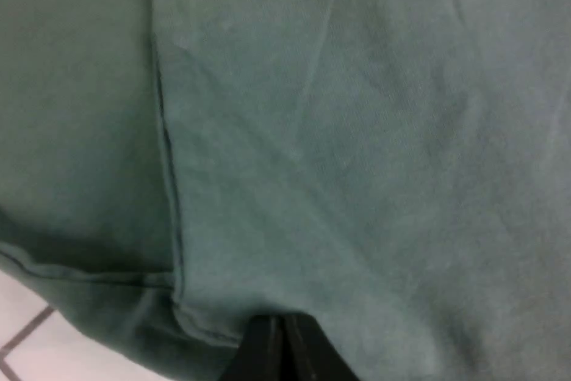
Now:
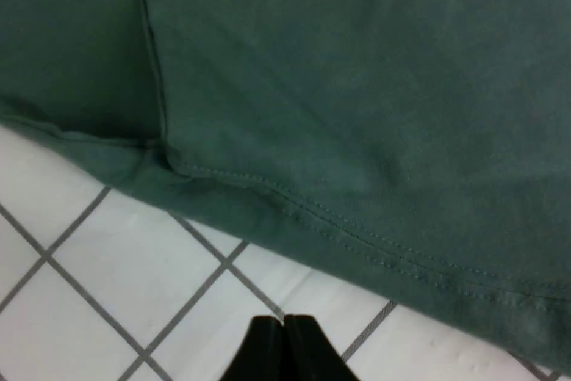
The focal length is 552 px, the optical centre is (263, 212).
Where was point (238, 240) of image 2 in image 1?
hidden
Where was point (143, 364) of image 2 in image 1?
out of view
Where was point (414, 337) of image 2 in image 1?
out of view
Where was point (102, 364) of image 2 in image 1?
out of view
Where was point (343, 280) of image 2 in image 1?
out of view
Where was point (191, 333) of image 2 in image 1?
out of view
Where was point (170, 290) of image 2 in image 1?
out of view
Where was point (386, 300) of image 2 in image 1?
out of view
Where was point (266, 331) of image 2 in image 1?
on the gripper
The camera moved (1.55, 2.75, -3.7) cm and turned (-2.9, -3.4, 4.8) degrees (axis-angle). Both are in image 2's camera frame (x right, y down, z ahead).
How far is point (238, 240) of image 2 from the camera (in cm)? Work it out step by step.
In image 1: hidden, so can't triangulate
Depth ≈ 19.8 cm
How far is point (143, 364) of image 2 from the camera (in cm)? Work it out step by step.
In image 1: out of view, so can't triangulate
Depth ≈ 19.7 cm
